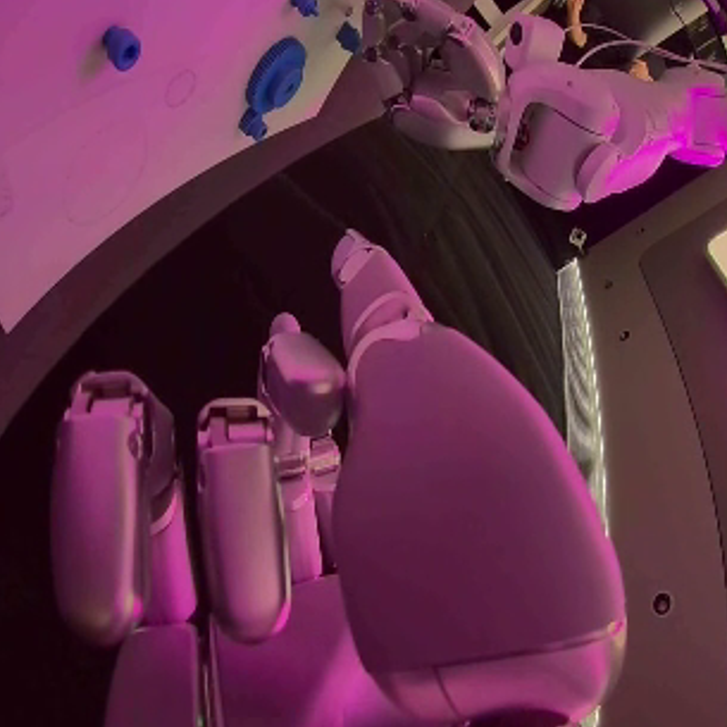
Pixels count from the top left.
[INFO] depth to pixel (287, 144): 39.8cm
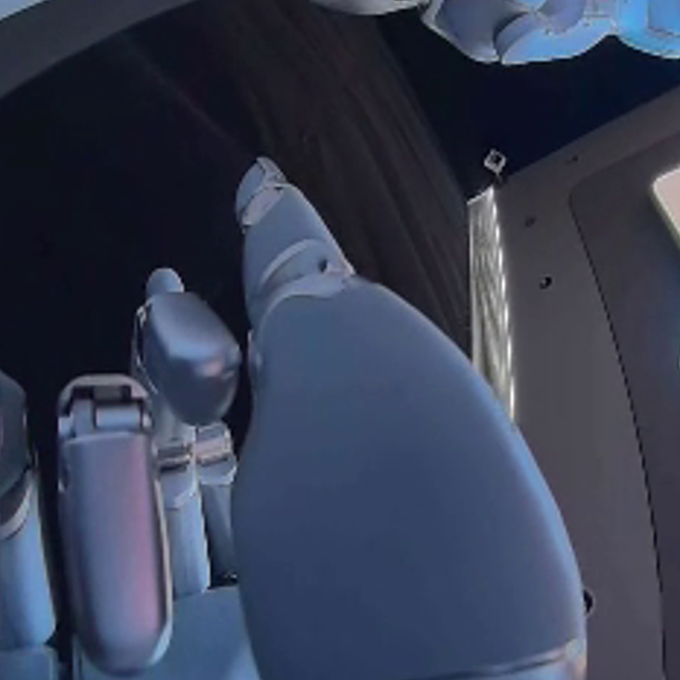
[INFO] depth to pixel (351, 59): 170.2cm
